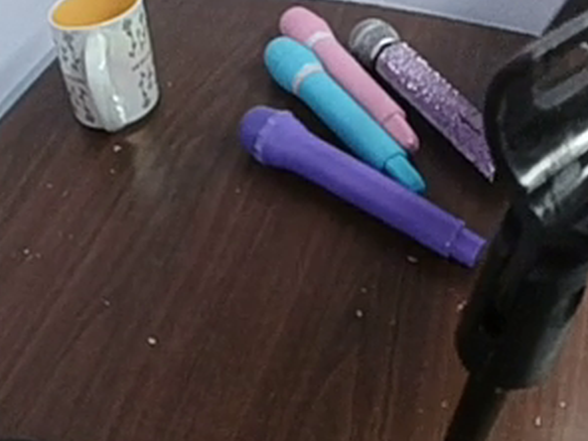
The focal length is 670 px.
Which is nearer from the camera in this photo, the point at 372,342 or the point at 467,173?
the point at 372,342

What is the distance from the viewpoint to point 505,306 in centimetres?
12.9

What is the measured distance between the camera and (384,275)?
1.649 ft

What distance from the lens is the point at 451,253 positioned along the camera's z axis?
0.498 meters

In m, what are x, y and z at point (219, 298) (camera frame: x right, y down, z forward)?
(-0.056, 0.058, 0.494)

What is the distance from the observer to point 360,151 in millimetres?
579

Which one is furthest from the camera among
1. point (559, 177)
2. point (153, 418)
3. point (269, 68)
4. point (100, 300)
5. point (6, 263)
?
point (269, 68)

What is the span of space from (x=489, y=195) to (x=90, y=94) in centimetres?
35.3

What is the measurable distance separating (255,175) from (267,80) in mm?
146

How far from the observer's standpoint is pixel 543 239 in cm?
11.6

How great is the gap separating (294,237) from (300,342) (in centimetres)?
10.0

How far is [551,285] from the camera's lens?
12.0 cm

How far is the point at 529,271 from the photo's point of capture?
12.1 centimetres

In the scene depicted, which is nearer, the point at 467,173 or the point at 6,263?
the point at 6,263

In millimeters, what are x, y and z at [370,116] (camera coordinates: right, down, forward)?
(68, -94, 598)

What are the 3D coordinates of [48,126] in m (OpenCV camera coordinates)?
(-0.252, -0.101, 0.658)

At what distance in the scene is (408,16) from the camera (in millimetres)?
778

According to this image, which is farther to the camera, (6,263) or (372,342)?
(6,263)

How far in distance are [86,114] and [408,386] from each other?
400 mm

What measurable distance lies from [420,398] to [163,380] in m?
0.176

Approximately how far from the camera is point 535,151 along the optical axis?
4.58 inches

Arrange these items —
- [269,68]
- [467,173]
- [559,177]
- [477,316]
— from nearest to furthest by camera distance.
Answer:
[559,177]
[477,316]
[467,173]
[269,68]

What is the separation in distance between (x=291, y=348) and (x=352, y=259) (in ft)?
0.306
